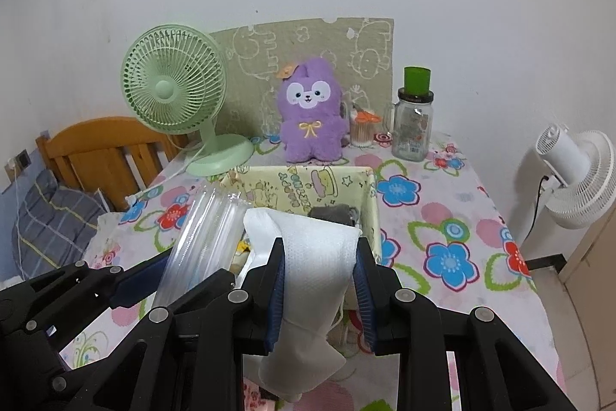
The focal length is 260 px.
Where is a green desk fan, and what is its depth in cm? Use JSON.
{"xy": [173, 68], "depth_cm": 36.4}
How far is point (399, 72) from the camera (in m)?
0.56
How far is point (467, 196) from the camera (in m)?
0.42
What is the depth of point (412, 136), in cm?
48.6
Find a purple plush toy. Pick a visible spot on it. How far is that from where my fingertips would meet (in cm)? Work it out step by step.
Where the fingertips would meet: pixel (322, 251), depth ≈ 12.9 cm
Purple plush toy: pixel (314, 128), depth ≈ 51.2 cm
Ahead = object depth - fingertip depth = 51.2 - 12.9 = 38.3 cm
Right of the fingertips ≈ -1.4 cm
Down from the fingertips ≈ -13.6 cm
Straight-line distance = √(ahead² + right² + down²) = √(38.3² + (-1.4)² + (-13.6)²) = 40.7 cm
